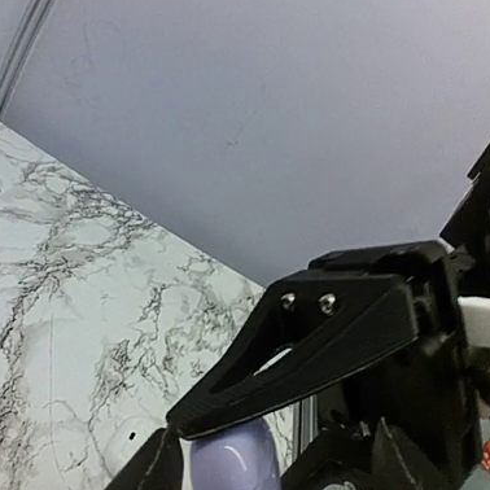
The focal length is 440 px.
- Where's the lilac charging case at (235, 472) relative to the claw, left or right?
- Left.
- Robot, how far forward along the tool axis is the lilac charging case from your fingertips? (in mm)
- 5 mm.
